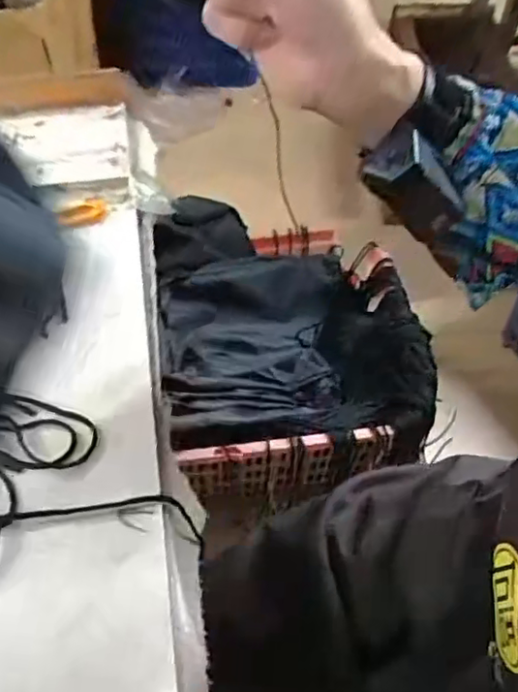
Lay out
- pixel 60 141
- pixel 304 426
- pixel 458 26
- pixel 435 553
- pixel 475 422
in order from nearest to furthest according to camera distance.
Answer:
pixel 435 553, pixel 60 141, pixel 304 426, pixel 475 422, pixel 458 26

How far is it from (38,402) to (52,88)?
4.205 feet

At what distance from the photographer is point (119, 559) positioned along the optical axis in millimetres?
387

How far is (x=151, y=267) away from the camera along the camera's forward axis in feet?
1.80

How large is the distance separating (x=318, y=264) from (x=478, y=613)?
2.536ft

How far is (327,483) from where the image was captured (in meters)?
1.07

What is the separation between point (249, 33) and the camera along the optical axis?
348 mm

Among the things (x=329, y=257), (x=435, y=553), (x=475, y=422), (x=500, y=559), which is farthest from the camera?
(x=475, y=422)

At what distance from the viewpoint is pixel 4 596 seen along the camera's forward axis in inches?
14.55

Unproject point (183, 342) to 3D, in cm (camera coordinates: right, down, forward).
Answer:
(-12.2, -0.4, 100.6)

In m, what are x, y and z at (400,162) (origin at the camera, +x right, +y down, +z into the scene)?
(0.073, -0.094, 0.336)

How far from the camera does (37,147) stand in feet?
1.92

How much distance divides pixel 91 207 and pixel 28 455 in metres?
0.24

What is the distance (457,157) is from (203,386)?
602 millimetres

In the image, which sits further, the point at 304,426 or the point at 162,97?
the point at 162,97

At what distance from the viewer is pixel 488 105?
38.2 cm

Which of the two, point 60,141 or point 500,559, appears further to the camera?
point 60,141

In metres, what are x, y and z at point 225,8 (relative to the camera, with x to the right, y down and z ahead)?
(-0.018, -0.170, 0.334)

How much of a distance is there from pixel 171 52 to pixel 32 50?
575 mm

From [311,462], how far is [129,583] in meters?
0.67

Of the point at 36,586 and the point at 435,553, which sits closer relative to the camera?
the point at 36,586

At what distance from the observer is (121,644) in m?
0.36

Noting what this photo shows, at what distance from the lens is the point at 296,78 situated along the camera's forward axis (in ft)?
1.12
